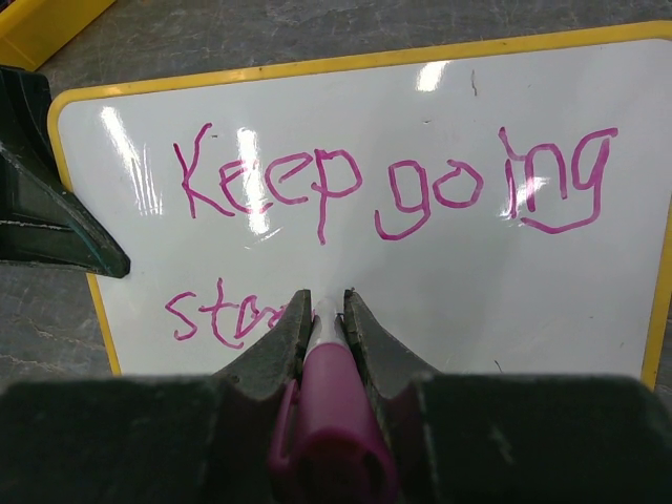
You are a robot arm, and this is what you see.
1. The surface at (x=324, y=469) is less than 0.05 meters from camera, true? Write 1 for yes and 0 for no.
0
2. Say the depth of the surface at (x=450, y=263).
0.191 meters
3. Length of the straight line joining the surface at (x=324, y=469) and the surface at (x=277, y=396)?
0.014 meters
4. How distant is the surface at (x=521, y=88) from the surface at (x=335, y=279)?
0.118 meters
